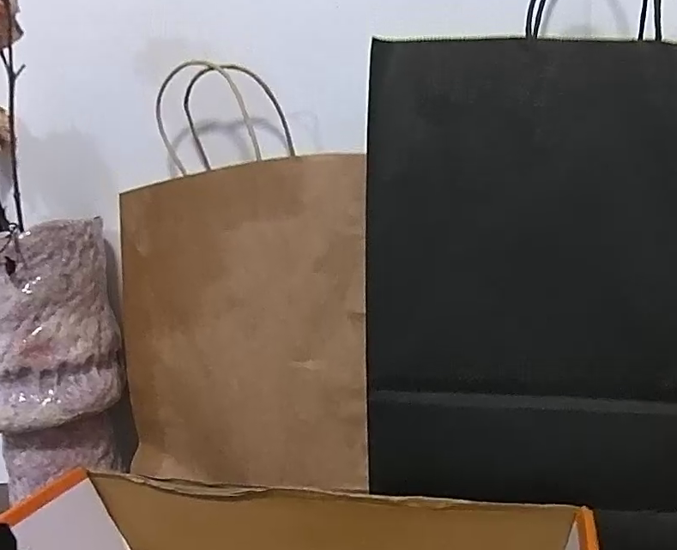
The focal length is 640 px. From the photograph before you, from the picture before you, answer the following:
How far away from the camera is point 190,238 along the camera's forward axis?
45.3cm

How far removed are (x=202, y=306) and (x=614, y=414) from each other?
0.921 ft

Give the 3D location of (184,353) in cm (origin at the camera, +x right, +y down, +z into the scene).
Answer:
(-11.1, 5.2, 45.0)

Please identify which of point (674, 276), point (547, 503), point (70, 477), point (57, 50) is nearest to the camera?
point (674, 276)

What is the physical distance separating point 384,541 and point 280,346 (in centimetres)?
14.4

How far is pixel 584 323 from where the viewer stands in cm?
31.9

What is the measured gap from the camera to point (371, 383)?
0.36 meters

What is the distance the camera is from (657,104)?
303mm

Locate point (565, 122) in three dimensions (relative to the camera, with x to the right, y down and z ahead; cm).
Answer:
(11.6, -8.6, 32.1)

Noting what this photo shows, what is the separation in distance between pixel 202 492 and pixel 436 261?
20.2 centimetres

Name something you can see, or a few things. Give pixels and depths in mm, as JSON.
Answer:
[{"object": "black bag", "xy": [595, 299], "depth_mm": 317}, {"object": "box", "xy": [336, 504], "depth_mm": 350}]

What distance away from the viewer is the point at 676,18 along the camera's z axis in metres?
0.39

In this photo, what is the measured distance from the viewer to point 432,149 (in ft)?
1.13

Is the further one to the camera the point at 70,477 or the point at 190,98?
the point at 190,98

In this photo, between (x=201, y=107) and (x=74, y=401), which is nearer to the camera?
(x=74, y=401)

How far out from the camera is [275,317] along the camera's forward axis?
0.42m

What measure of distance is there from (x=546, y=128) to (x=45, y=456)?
1.372 ft

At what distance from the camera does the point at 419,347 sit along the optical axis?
0.35 meters
